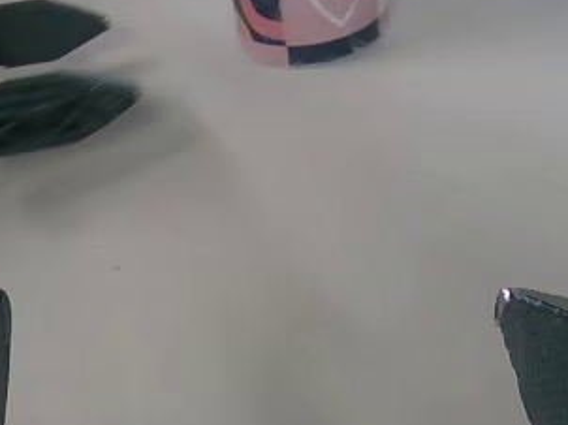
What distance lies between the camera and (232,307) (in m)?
0.21

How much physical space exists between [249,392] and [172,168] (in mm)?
109

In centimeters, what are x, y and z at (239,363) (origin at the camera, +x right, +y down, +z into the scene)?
(-1.2, 4.0, 19.0)

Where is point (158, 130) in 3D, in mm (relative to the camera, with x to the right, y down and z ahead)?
(-50, -32, 289)

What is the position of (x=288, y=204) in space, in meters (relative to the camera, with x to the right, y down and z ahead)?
(0.001, -0.002, 0.241)

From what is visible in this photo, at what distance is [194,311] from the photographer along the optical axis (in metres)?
0.21

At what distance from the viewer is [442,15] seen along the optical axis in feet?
1.05

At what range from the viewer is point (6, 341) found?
0.09 m

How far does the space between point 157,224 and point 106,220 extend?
0.02m

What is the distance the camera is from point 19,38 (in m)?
0.31

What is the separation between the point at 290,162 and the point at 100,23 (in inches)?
4.95

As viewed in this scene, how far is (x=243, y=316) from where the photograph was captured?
0.20 metres

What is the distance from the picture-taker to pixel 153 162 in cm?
27.2

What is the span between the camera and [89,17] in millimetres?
320

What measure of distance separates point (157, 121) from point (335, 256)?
113 mm

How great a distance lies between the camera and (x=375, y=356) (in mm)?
184
